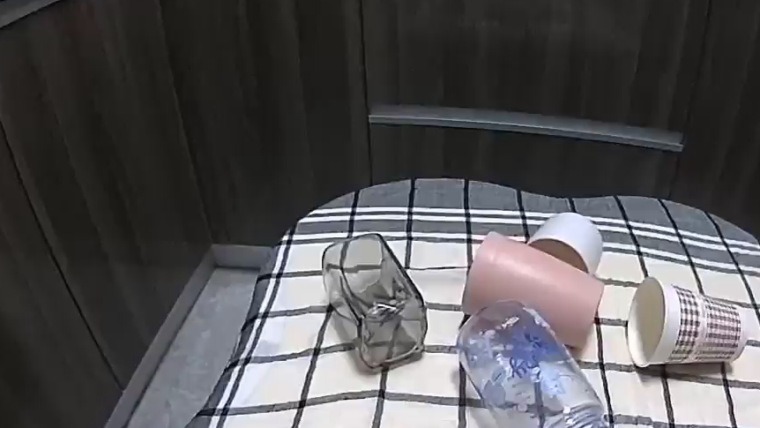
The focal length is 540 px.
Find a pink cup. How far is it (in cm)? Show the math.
Position in the image: (510, 269)
Endpoints: (469, 270), (596, 310)
Size in pixels = sqrt((596 - 469)**2 + (310 - 270)**2) = 133 px
Real size ~ 10.7 cm
Distance = focal length * real size / size in pixels = 540 * 10.7 / 133 = 43.4 cm
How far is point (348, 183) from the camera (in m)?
1.074
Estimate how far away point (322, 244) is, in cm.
56.0
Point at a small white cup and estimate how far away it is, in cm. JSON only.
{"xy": [676, 325], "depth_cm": 37.6}
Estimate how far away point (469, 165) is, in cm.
99.5
